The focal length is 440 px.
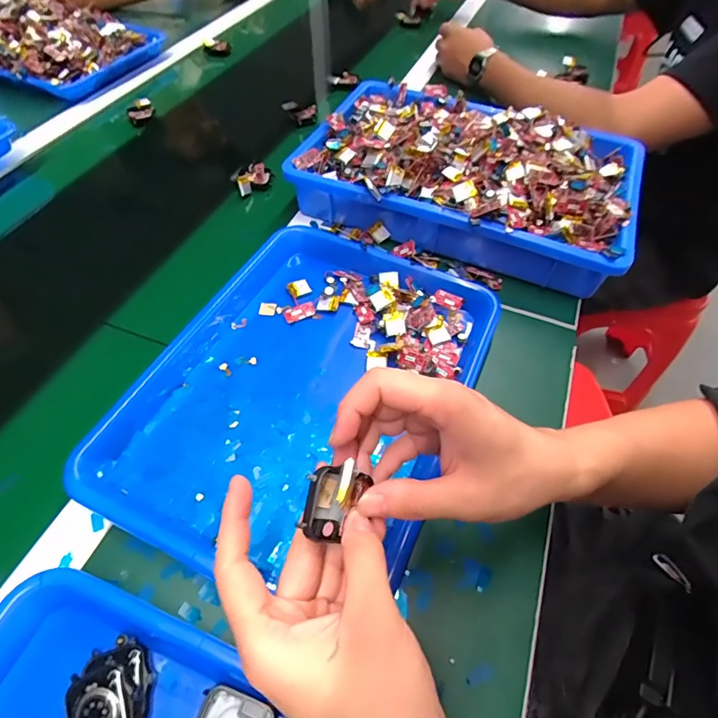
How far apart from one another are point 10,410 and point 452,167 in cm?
94.7

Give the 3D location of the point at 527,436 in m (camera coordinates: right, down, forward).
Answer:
(0.092, 0.043, 0.243)

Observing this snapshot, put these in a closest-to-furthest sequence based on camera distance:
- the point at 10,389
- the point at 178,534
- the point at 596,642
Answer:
the point at 178,534
the point at 596,642
the point at 10,389

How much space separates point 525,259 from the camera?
452 mm

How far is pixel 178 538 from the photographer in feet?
0.97

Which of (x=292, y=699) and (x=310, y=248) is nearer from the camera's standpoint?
(x=292, y=699)

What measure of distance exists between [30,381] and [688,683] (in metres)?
1.10

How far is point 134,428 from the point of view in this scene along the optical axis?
1.166 feet

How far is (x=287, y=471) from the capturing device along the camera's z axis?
34.3 cm

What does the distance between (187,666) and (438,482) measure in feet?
0.64

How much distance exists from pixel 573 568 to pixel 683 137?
539mm

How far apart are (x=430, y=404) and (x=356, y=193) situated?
12.28 inches

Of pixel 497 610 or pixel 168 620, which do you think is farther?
pixel 497 610

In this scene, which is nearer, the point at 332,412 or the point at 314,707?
the point at 314,707

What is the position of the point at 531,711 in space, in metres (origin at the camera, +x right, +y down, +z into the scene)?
(0.142, 0.290, 0.363)

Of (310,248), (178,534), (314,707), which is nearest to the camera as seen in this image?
(314,707)

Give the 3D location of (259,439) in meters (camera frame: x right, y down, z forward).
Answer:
(-0.080, 0.065, 0.356)

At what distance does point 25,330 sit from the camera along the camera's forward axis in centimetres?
90.3

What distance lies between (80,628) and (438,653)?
0.23 metres

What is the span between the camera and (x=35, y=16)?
73.5 cm

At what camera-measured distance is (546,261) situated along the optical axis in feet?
1.45

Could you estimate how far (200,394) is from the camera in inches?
15.10

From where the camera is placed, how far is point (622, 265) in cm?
40.9
